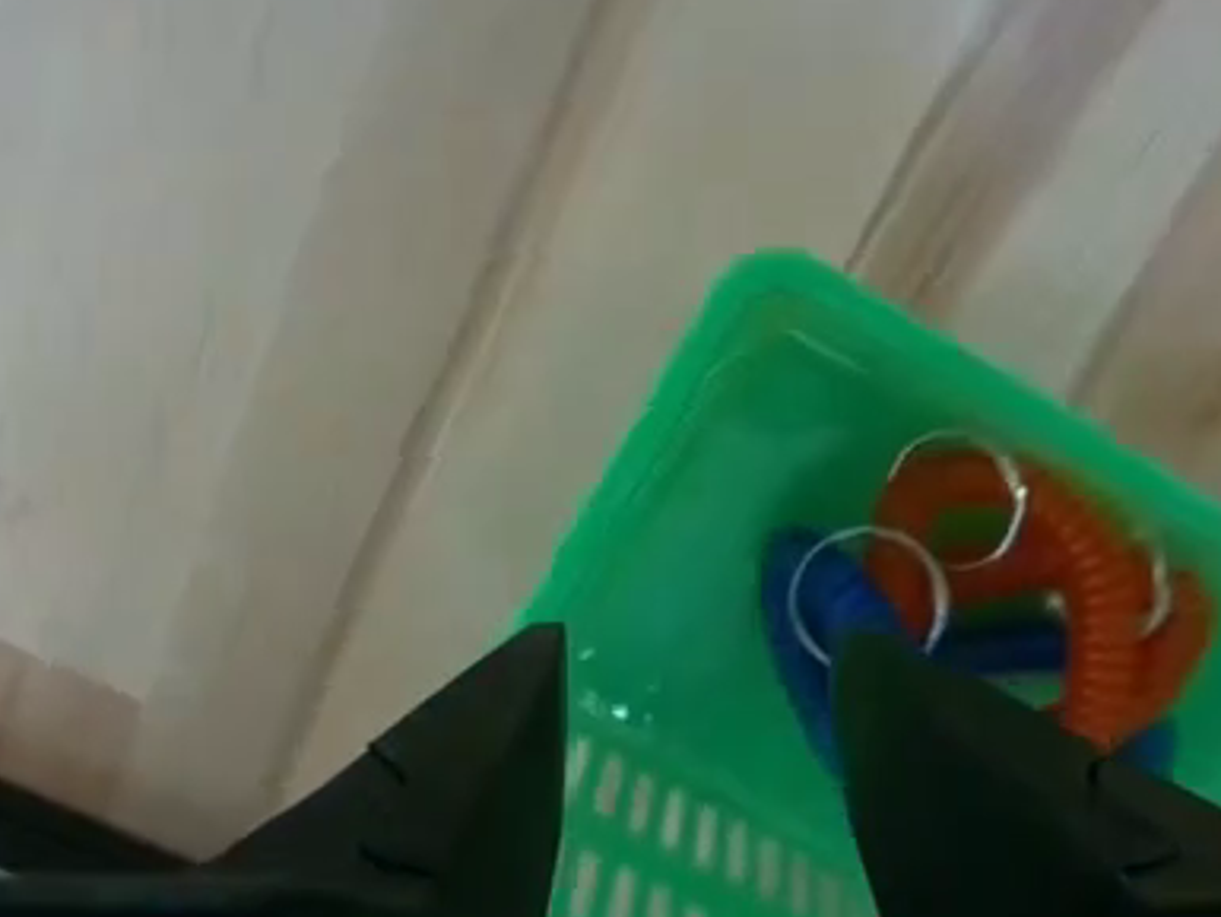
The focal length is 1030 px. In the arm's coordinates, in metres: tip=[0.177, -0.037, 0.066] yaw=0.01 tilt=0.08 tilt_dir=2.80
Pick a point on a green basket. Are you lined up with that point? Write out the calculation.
Green basket: pixel (680, 534)
Spot straight below the gripper: (704, 459)
Error right in the image ≈ -0.004 m
Error up in the image ≈ -0.014 m
Image right, in the arm's axes = (cos(yaw), sin(yaw)) = (cos(0.01), sin(0.01)) = (1.000, 0.010)
Image up, in the arm's axes = (-sin(yaw), cos(yaw)) = (-0.010, 1.000)
Move = error right * image right + error up * image up = -0.004 * (1.000, 0.010) + (-0.014) * (-0.010, 1.000) = (-0.004, -0.014) m
Goal = tip + move = (0.177, -0.037) + (-0.004, -0.014) = (0.173, -0.051) m
Distance to move = sqrt((-0.004)^2 + (-0.014)^2) = 0.015 m
Lined up (within 0.02 m)? 0.015 < 0.02, so yes
